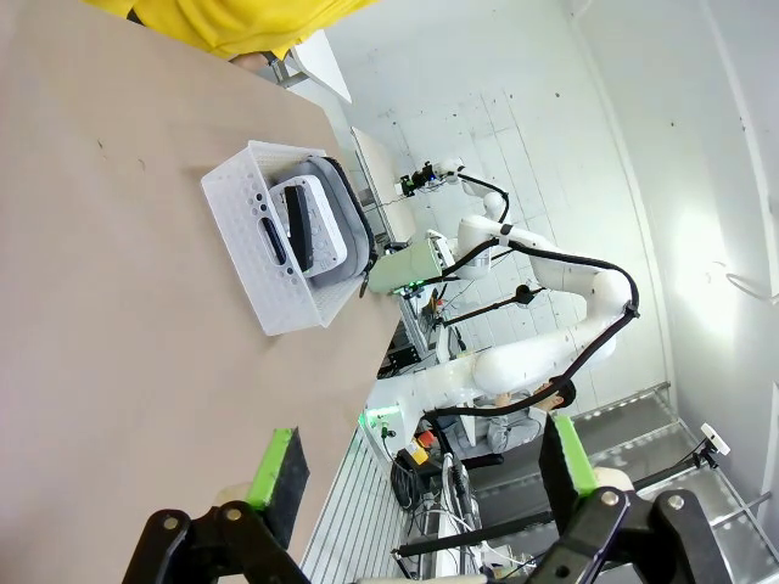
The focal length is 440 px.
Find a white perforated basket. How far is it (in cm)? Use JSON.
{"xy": [287, 304], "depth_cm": 45.9}
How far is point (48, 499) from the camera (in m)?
0.176
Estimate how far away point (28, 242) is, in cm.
21.5
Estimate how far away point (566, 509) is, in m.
0.096
